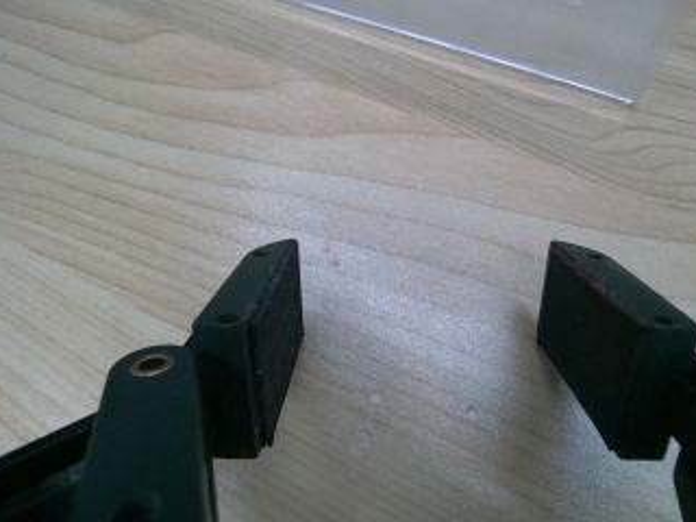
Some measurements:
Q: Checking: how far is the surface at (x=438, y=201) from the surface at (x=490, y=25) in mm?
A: It's about 78 mm.
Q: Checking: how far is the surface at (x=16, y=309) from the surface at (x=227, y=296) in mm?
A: It's about 82 mm.
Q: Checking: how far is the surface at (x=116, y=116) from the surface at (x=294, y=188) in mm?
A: It's about 66 mm.
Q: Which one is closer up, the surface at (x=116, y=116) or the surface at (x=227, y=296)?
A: The surface at (x=227, y=296) is nearer the lens.
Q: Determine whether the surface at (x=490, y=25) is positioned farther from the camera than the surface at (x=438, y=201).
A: yes
